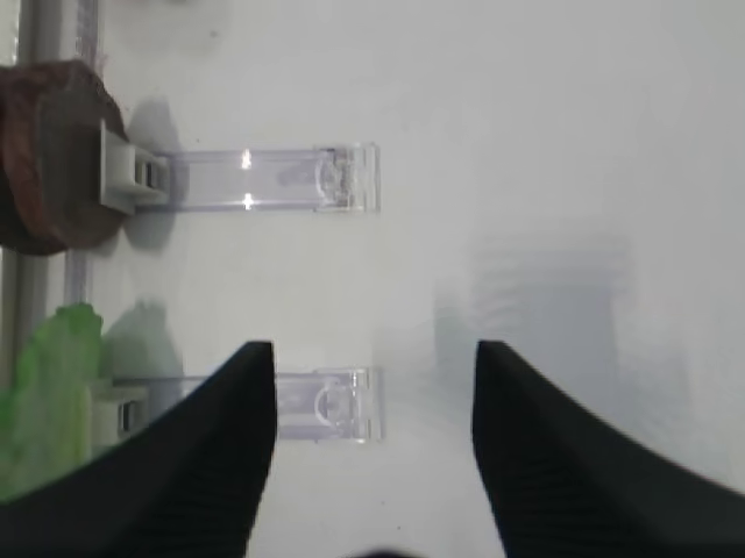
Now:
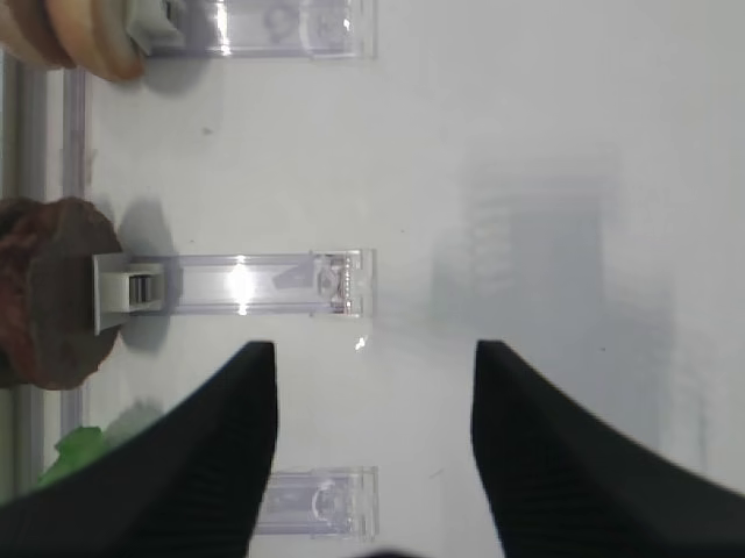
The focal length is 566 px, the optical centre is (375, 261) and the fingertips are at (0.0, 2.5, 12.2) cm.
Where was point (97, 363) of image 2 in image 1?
[101, 237]
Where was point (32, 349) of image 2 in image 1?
[36, 185]
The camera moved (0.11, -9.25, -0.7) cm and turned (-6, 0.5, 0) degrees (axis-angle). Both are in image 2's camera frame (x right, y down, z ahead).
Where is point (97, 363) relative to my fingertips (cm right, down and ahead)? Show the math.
Same point in image 1: (101, 237)
Lens distortion: small
Corrected for the turn = (101, 237) rotated by (6, -0.5, 0) degrees = (92, 177)
Disparity in y = 177 - 363 = -186 px
Pixels from centre = 177 - 261 = -84 px
Depth = (focal length × move down - pixels from centre × move ahead) / disparity = (566 × (-9.25) - (-84) × (-0.7)) / (-186) = (-5235.5 - 58.8) / (-186) = -5294.3 / (-186) = 28.5 cm
Right of the camera = (x - centre x) × depth / focal length = (97 - 375) × 28.5 / 566 = -14.0 cm
Down from the camera = (y - centre y) × depth / focal length = (363 - 261) × 28.5 / 566 = 5.1 cm
From the fingertips = (right, down, depth) - fingertips = (-14.0, 5.1, 28.5) - (0.0, 2.5, 12.2) = (-14.0, 2.6, 16.3) cm
Between the fingers? no
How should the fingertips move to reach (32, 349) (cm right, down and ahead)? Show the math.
Same point in image 1: (36, 185)
Lens distortion: small
Corrected for the turn = (36, 185) rotated by (6, -0.5, 0) degrees = (22, 123)
Disparity in y = 123 - 349 = -226 px
Pixels from centre = 123 - 261 = -138 px
Depth = (focal length × move down - pixels from centre × move ahead) / disparity = (566 × (-9.25) - (-138) × (-0.7)) / (-226) = (-5235.5 - 96.6) / (-226) = -5332.1 / (-226) = 23.6 cm
Right of the camera = (x - centre x) × depth / focal length = (32 - 375) × 23.6 / 566 = -14.3 cm
Down from the camera = (y - centre y) × depth / focal length = (349 - 261) × 23.6 / 566 = 3.7 cm
From the fingertips = (right, down, depth) - fingertips = (-14.3, 3.7, 23.6) - (0.0, 2.5, 12.2) = (-14.3, 1.2, 11.4) cm
Between the fingers? no
